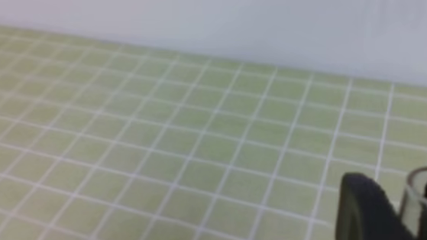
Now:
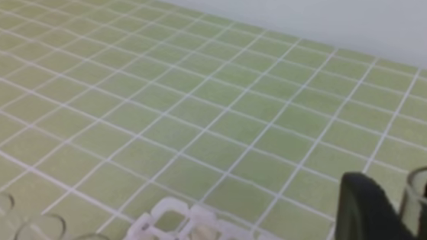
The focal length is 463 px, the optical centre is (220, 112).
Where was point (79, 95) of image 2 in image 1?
[16, 162]
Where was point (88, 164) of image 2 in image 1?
[34, 233]
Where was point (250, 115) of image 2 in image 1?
[171, 152]
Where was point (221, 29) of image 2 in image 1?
[138, 61]
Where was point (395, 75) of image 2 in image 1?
[293, 84]
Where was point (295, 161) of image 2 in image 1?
[213, 192]
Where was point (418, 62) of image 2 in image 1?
[312, 66]
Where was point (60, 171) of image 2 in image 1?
out of view
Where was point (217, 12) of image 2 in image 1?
[132, 42]
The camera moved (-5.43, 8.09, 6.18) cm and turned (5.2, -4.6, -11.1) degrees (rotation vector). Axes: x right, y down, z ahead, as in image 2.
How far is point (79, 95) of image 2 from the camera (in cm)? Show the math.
Same point in image 1: (16, 162)
Lens distortion: small
Without the rotation = (16, 162) rotated by (-5.2, 4.6, 11.1) degrees = (47, 166)
Parallax in y = 166 − 95 = 71 px
Pixels from centre = 166 − 112 = 54 px
Depth = (focal length × move down − pixels from centre × move ahead) ÷ parallax = (463 × 8.09 − 54 × 6.18) ÷ 71 = (3745.67 − 333.72) ÷ 71 = 3411.95 ÷ 71 = 48.1 cm
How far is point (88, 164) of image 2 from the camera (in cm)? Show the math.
Same point in image 1: (34, 233)
Lens distortion: small
Without the rotation = (34, 233) rotated by (-5.2, 4.6, 11.1) degrees = (48, 240)
Parallax in y = 240 − 164 = 76 px
Pixels from centre = 240 − 112 = 128 px
Depth = (focal length × move down − pixels from centre × move ahead) ÷ parallax = (463 × 8.09 − 128 × 6.18) ÷ 76 = (3745.67 − 791.04) ÷ 76 = 2954.63 ÷ 76 = 38.9 cm
